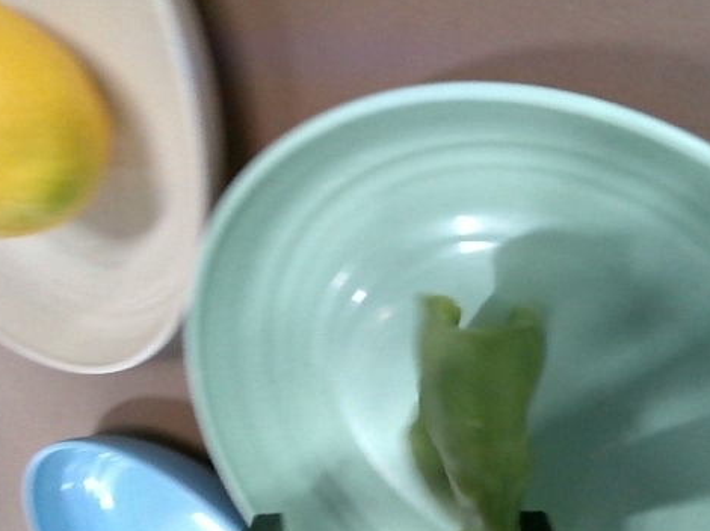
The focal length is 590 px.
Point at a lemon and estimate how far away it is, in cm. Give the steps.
Pixel: (32, 115)
Opposite edges: (32, 21), (32, 231)
Apparent size = 231 - 21 = 210 px
Real size ~ 5.8 cm
Distance = focal length * real size / apparent size = 590 * 5.8 / 210 = 16.3 cm
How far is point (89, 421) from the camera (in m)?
0.283
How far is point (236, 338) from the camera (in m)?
0.181
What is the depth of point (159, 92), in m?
0.171
